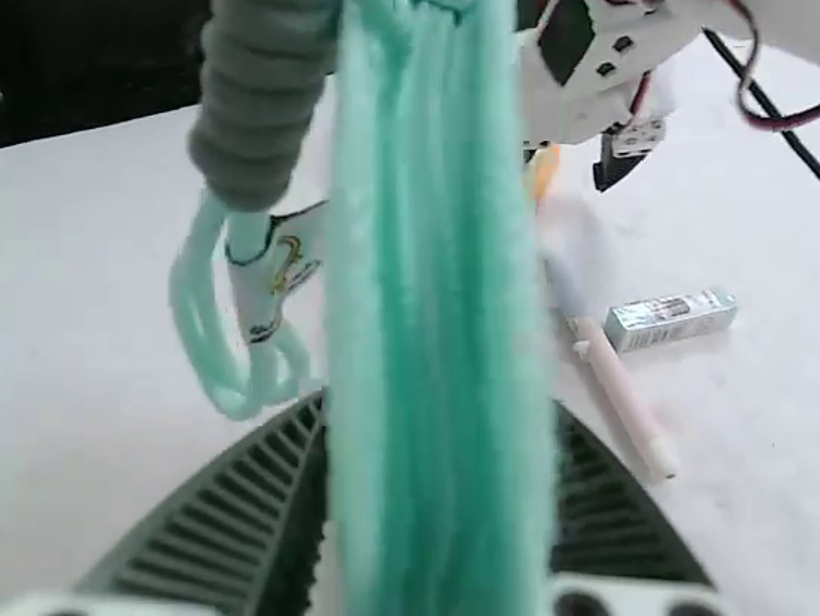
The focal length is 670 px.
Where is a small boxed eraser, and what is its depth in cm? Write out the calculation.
Position in the image: (669, 321)
Opposite edges: (606, 332), (736, 302)
Span in pixels = sqrt((736 - 606)^2 + (332 - 302)^2) = 133 px
Real span ≈ 6.1 cm
Distance = focal length * real span / span in pixels = 670 * 6.1 / 133 = 30.7 cm
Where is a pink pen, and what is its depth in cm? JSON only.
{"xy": [616, 400], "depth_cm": 28.6}
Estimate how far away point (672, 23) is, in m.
0.245
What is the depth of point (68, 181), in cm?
40.6
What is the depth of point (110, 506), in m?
0.260
